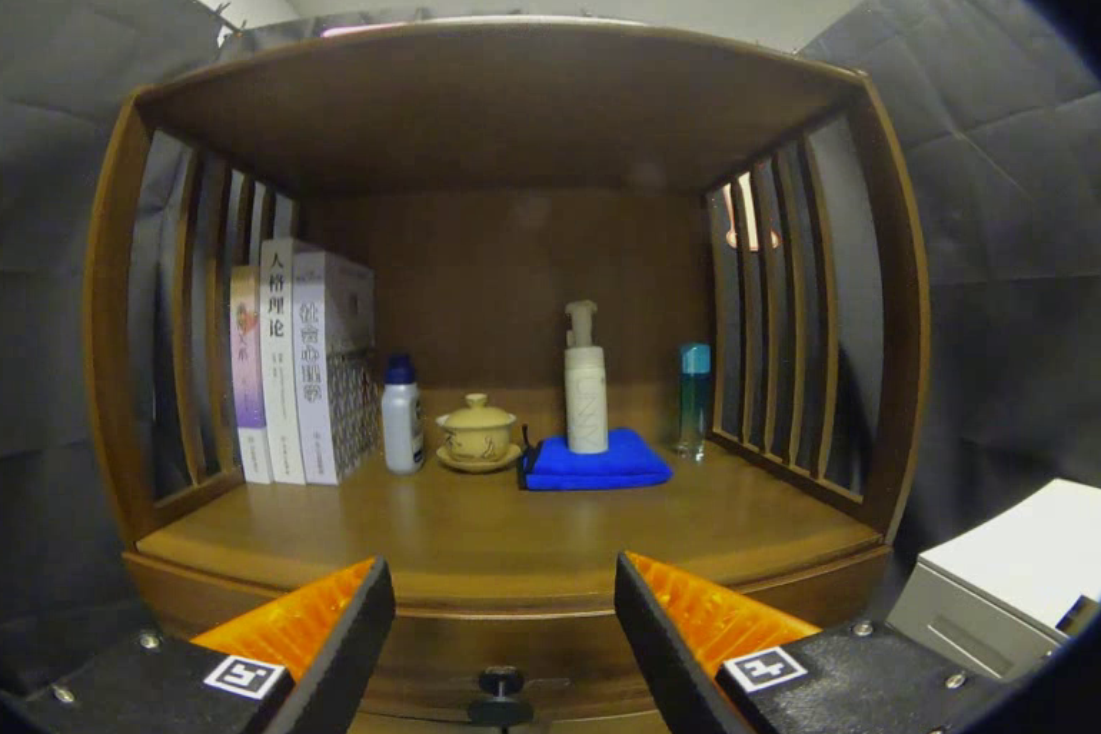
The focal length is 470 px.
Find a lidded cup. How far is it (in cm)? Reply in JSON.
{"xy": [476, 432], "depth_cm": 44.8}
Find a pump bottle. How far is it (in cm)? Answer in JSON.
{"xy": [585, 387], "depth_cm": 48.1}
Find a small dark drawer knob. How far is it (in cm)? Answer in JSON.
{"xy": [501, 687], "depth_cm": 21.5}
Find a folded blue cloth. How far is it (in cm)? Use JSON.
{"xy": [598, 464], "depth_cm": 42.4}
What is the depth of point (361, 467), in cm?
47.9
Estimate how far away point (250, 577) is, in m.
0.24
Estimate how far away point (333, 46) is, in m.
0.21
